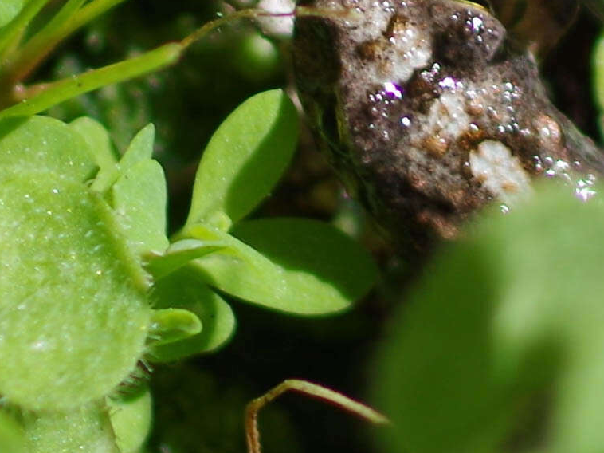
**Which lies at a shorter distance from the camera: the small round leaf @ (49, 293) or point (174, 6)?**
The small round leaf @ (49, 293).

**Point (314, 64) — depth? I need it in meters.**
About 0.11 meters.

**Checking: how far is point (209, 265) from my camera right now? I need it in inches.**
About 4 inches.

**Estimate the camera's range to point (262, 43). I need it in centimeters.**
About 12 centimeters.

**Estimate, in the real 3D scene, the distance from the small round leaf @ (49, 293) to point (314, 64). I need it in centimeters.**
About 3 centimeters.

